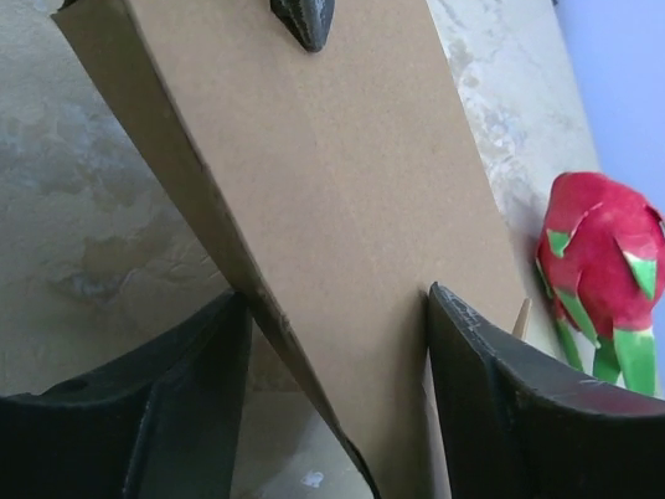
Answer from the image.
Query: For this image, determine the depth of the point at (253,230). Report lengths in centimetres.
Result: Approx. 10.0 centimetres
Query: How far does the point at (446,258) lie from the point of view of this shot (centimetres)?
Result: Approx. 15.9 centimetres
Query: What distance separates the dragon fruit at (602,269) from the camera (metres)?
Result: Approx. 0.333 metres
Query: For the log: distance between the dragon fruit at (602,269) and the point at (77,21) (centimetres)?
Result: Approx. 34.3 centimetres
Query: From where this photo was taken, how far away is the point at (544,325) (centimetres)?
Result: Approx. 37.2 centimetres
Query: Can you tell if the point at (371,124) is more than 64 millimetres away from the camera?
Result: Yes
